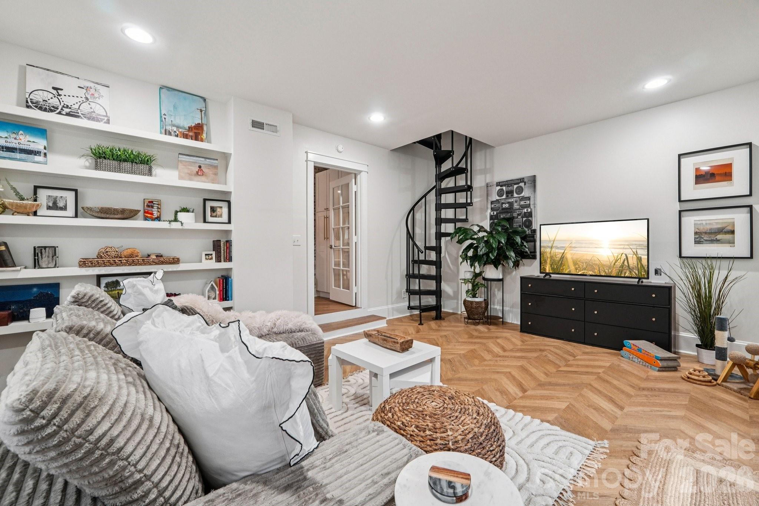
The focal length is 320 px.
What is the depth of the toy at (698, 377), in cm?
263.7
